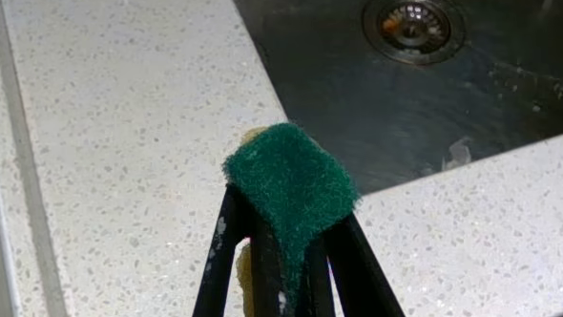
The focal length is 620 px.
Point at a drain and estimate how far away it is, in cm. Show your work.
Pixel: (411, 15)
Opposite edges: (363, 25), (463, 25)
Span in pixels = 463 - 363 = 100 px
Actual span ≈ 11.6 cm
Depth = focal length × actual span / span in pixels = 620 × 11.6 / 100 = 71.9 cm
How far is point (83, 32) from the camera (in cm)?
42.3
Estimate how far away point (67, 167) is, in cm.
37.0
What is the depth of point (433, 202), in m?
0.347
